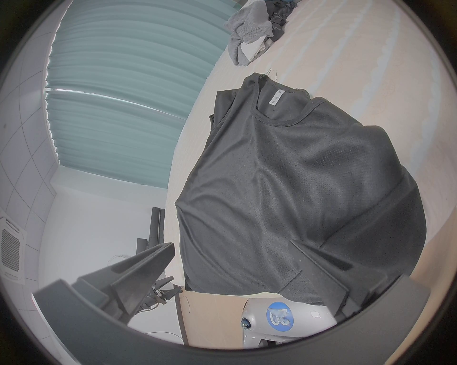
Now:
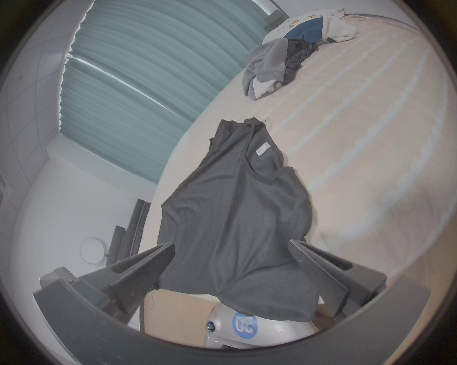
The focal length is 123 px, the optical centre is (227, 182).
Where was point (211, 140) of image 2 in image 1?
[211, 117]
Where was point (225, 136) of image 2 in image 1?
[226, 106]
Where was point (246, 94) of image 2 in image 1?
[237, 63]
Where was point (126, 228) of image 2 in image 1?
[147, 239]
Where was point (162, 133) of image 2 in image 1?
[160, 136]
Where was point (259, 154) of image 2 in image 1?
[274, 103]
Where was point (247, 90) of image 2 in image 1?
[236, 58]
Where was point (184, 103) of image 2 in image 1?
[174, 100]
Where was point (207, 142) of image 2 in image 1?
[207, 122]
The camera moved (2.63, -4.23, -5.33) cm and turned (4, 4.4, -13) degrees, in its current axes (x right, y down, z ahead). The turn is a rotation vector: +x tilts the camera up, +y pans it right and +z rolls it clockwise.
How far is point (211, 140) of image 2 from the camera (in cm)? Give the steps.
Same point in image 1: (211, 117)
Lens distortion: too large to triangulate
Estimated depth ≈ 44.2 cm
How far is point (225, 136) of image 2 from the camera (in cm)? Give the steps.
Same point in image 1: (226, 106)
Lens distortion: too large to triangulate
Estimated depth ≈ 38.9 cm
